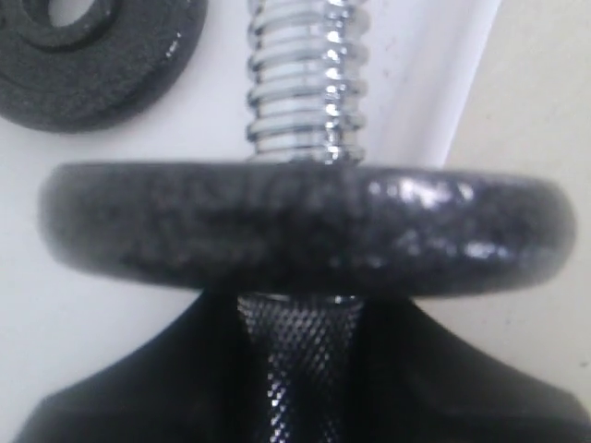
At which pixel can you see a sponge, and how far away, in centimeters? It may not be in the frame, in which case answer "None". None
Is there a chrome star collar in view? No.
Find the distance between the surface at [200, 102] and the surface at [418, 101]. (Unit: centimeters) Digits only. 7.8
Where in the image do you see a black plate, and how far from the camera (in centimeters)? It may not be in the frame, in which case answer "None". [92, 65], 16.0 cm
